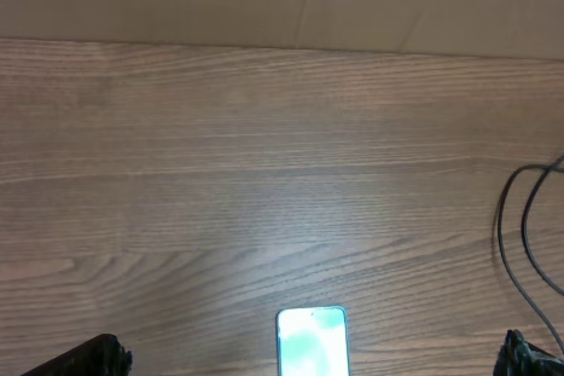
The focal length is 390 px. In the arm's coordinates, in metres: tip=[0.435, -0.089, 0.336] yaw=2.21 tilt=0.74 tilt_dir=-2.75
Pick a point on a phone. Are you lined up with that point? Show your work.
Phone: at (313, 356)
Spot straight below the gripper: (245, 328)
Error right in the picture ≈ 0.074 m
Error up in the picture ≈ -0.028 m
Picture right, in the arm's axes = (cos(yaw), sin(yaw)) = (cos(2.21), sin(2.21)) = (-0.597, 0.803)
Picture up, in the arm's axes = (-sin(yaw), cos(yaw)) = (-0.803, -0.597)
Move = error right · picture right + error up · picture up = 0.074 · (-0.597, 0.803) + (-0.028) · (-0.803, -0.597) = (-0.022, 0.076) m
New position = tip + move = (0.435, -0.089) + (-0.022, 0.076) = (0.413, -0.013) m
Length of the move = √((-0.022)² + 0.076²) = 0.079 m
Lined up (within 0.02 m)? 0.079 ≥ 0.02, so no
